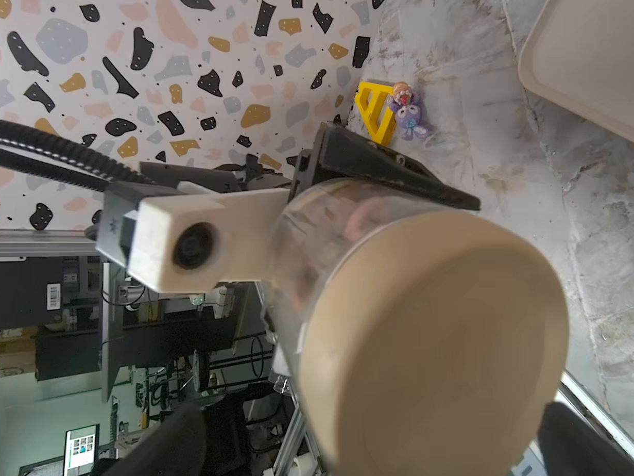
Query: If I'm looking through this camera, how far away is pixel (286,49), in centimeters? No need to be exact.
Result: 64 centimeters
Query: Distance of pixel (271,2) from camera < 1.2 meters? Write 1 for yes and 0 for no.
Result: 1
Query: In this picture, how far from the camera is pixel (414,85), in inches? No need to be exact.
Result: 20 inches
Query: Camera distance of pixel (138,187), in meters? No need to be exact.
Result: 0.15 meters
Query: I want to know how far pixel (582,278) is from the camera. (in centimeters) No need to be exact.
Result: 29 centimeters
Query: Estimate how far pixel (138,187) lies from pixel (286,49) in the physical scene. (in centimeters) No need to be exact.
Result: 58 centimeters
